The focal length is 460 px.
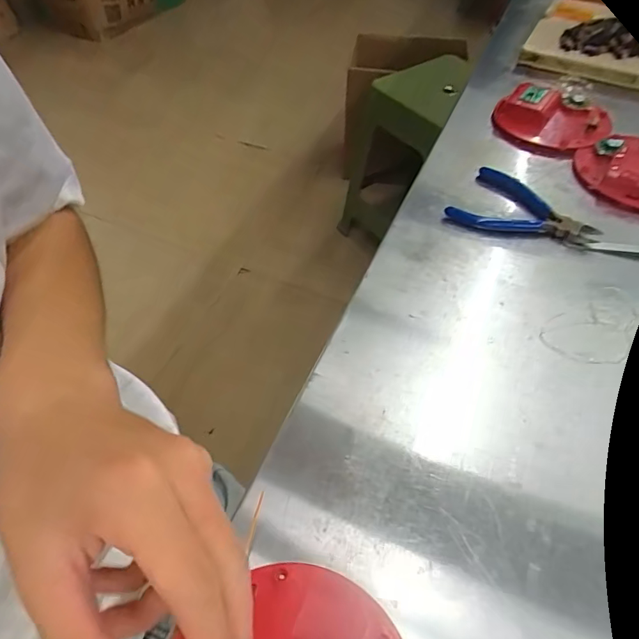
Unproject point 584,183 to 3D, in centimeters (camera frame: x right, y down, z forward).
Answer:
(25.7, -13.3, 44.8)

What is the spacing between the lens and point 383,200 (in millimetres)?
1375

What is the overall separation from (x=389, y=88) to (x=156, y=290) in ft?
2.515

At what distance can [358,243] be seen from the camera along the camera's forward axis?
1360 millimetres

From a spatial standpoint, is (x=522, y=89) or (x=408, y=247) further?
(x=522, y=89)

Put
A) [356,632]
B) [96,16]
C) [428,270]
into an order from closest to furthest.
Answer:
[356,632]
[428,270]
[96,16]

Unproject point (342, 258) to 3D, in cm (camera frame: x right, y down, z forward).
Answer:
(6.6, -17.9, 134.9)

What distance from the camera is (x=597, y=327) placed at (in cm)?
34.1

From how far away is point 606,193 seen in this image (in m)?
0.431

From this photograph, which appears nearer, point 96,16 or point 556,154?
point 556,154

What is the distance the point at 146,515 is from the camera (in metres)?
0.157

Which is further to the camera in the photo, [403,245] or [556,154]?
[556,154]

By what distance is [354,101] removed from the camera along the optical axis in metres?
1.249

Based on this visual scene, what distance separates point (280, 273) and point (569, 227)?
1.032m

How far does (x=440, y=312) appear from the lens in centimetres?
35.0

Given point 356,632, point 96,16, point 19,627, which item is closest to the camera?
point 356,632

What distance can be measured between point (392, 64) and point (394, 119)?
344 millimetres

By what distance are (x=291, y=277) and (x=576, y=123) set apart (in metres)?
0.962

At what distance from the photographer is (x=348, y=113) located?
129.4 cm

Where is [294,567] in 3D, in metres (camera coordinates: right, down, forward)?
(-0.013, 0.133, 0.246)

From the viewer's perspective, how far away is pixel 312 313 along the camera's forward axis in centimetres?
122.3

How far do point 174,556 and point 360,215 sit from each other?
4.245 ft

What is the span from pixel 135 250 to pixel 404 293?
106.9 centimetres
